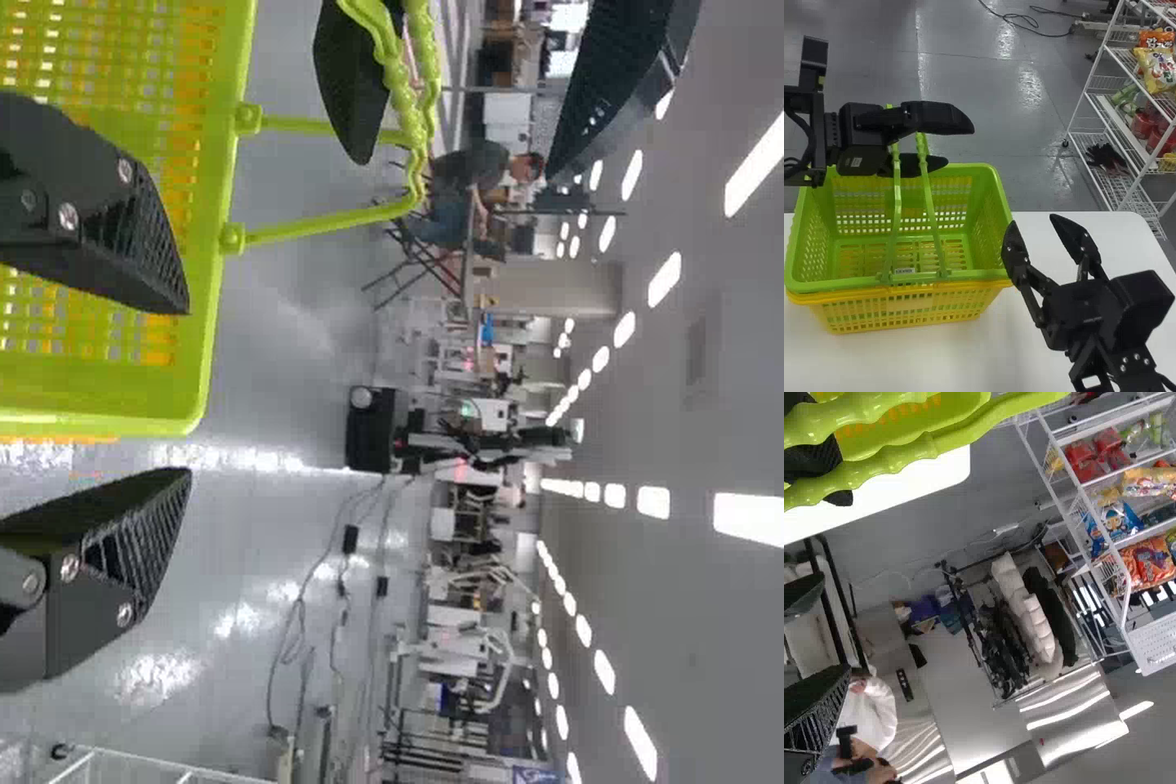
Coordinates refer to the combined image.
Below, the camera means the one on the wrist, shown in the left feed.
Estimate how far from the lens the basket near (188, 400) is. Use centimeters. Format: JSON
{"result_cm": 41.8}
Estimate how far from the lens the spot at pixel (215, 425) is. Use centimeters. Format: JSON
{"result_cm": 248.3}
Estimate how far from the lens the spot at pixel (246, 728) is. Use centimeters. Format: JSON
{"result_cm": 303.9}
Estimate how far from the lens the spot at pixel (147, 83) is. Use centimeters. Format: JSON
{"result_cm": 44.4}
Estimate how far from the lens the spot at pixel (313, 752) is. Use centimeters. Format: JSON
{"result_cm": 413.6}
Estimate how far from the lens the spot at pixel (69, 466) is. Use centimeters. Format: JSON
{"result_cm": 168.7}
